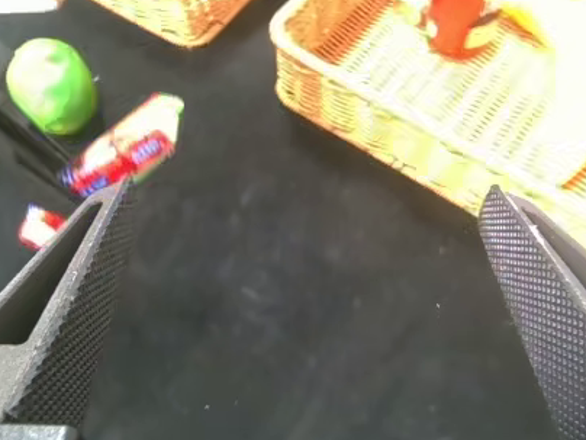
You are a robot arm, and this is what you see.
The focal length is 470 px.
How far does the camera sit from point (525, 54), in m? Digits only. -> 0.399
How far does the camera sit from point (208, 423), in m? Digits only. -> 0.296
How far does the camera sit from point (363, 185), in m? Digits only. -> 0.367
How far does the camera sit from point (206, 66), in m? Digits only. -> 0.424
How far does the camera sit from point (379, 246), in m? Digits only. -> 0.345
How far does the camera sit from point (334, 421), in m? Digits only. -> 0.295
